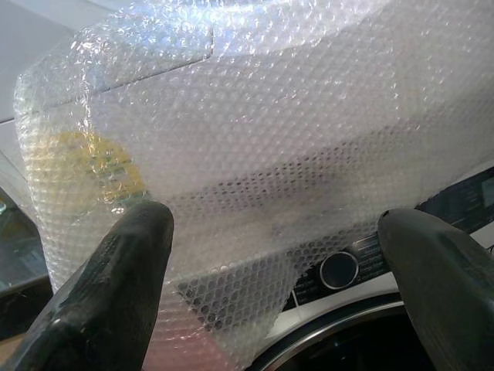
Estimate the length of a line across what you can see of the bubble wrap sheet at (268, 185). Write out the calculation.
Actual span ≈ 39.5 cm
Opposite edges: (29, 185), (446, 185)
Span in pixels = 446 - 29 = 417 px
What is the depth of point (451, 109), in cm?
27.4
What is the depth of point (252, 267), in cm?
31.6
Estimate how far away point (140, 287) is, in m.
0.071
